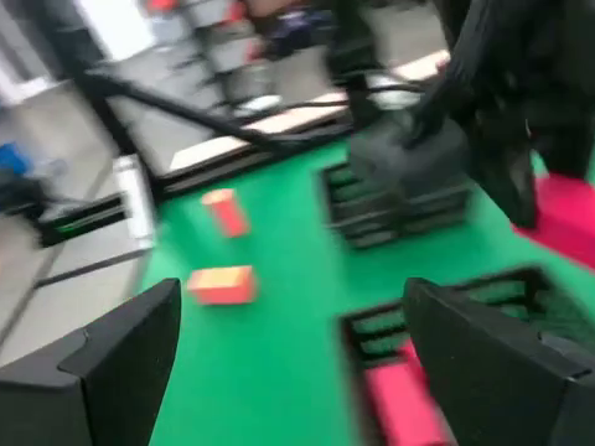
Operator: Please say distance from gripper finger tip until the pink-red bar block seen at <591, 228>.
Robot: 18.2 centimeters
